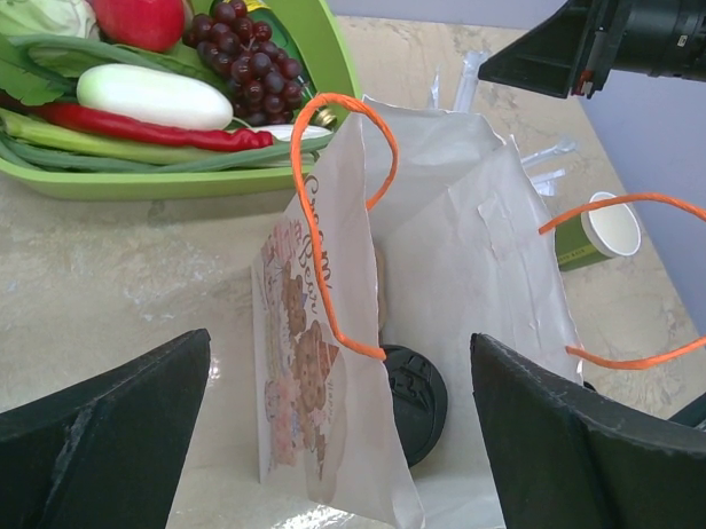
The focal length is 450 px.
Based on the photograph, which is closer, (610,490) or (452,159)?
(610,490)

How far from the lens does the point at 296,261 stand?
0.331 meters

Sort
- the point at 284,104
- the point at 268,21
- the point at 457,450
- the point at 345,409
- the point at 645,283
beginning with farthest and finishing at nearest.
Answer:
the point at 645,283 > the point at 268,21 > the point at 284,104 > the point at 457,450 > the point at 345,409

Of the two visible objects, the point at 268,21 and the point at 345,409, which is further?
the point at 268,21

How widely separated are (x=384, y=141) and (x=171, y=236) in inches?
10.37

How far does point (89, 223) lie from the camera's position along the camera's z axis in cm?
41.9

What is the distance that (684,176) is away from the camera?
0.743 m

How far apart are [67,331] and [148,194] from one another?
138 millimetres

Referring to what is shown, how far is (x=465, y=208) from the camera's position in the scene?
1.055 feet

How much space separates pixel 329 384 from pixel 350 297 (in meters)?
0.067

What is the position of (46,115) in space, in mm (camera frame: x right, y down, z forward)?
(-261, -127, 382)

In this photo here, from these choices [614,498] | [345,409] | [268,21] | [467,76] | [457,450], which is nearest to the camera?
[614,498]

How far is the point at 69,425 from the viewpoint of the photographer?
0.250 ft

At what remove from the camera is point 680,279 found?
0.774 meters

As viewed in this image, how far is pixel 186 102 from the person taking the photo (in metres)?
0.413

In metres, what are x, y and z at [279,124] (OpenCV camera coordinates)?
(-0.079, -0.151, 0.481)

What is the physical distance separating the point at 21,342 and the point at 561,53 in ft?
1.638

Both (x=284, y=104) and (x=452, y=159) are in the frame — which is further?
(x=284, y=104)

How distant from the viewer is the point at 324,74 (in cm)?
52.9

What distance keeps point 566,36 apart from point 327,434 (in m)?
0.345

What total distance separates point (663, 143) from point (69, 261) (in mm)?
899

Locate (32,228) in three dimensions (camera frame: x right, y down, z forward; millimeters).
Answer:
(-285, -32, 399)

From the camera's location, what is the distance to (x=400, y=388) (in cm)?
32.6
